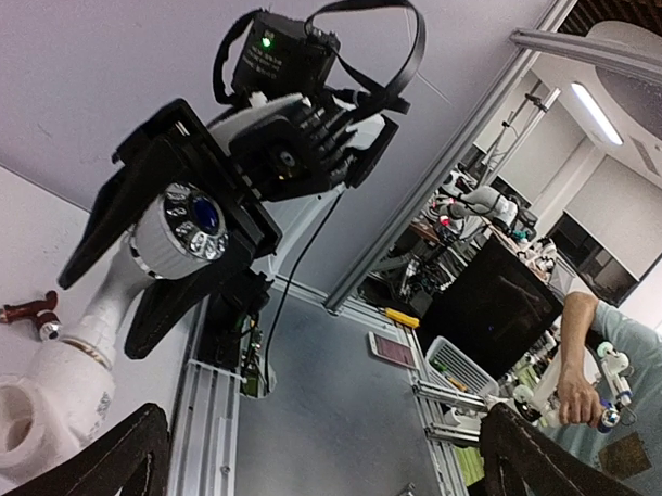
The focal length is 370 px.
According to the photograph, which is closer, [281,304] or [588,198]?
[281,304]

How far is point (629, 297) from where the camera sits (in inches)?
135.04

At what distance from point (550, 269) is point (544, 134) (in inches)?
103.14

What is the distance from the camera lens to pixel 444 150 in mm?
689

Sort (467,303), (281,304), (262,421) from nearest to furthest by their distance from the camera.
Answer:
1. (262,421)
2. (281,304)
3. (467,303)

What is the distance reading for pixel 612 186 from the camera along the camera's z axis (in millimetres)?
3918

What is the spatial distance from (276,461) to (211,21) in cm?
71.2

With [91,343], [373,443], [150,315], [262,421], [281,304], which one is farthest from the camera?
[281,304]

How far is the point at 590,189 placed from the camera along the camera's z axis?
13.898 ft

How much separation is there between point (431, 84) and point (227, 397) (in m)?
0.642

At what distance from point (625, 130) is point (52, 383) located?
15.411 ft

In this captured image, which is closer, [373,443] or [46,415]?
[46,415]

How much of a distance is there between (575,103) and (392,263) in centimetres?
325.3

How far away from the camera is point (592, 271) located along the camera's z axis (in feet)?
13.392

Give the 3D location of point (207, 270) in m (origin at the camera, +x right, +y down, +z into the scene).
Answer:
(-0.056, 0.011, 0.162)

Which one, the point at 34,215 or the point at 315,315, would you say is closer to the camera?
the point at 34,215

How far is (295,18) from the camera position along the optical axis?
20.97 inches

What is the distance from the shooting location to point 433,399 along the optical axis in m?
0.809

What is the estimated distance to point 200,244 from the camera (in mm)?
141

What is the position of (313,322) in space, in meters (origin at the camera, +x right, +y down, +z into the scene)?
(-0.039, 0.165, 0.802)

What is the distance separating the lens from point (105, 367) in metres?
0.121

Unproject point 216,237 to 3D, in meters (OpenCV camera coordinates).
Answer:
(-0.047, -0.004, 0.148)

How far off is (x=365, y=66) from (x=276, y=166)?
527 mm
